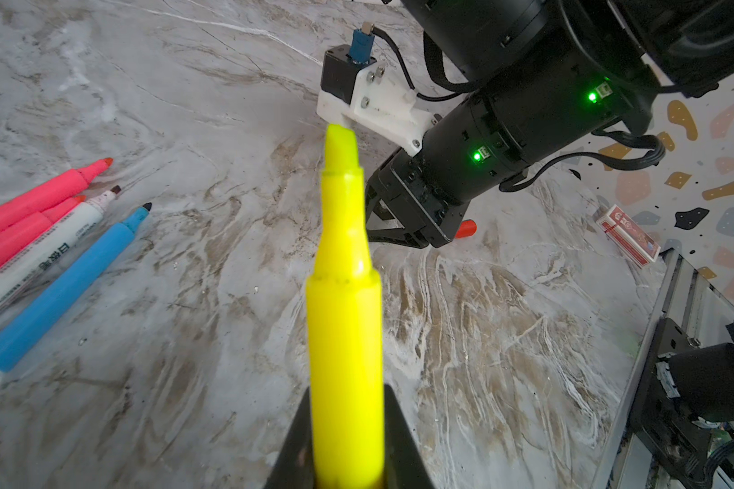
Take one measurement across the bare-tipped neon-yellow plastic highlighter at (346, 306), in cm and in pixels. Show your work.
Actual span ≈ 1.4 cm
Endpoints: (307, 308), (381, 305)
Span in pixels = √((381 − 307)² + (308 − 305)²) = 74 px
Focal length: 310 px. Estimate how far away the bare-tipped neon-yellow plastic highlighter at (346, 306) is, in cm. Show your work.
Depth = focal length × actual span / span in pixels = 310 × 1.4 / 74 = 5.9 cm
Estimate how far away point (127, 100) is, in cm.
28.1
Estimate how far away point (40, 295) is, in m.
0.172
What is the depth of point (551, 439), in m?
0.257
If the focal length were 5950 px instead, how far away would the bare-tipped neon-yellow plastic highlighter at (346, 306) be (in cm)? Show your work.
Depth = focal length × actual span / span in pixels = 5950 × 1.4 / 74 = 112.6 cm
